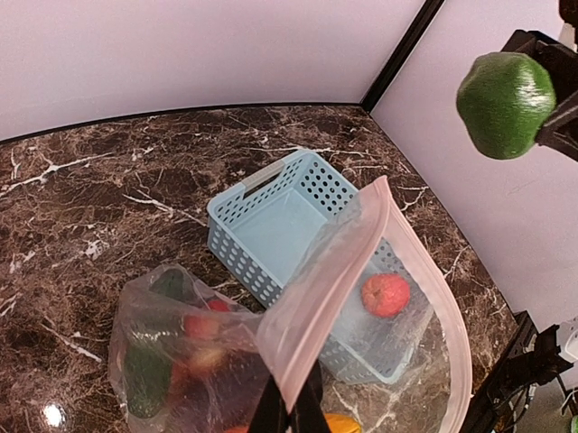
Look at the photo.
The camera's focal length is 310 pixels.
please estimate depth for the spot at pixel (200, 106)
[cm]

Around 59.1 cm.

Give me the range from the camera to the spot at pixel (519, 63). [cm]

It's roughly 11.8 cm from the lens.

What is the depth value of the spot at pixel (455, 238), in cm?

Depth: 62.4 cm.

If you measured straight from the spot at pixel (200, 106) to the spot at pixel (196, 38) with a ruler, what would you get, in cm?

Somewhere around 15.7 cm.

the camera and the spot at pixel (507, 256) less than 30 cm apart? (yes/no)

no

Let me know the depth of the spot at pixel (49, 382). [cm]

It's about 23.7 cm away.

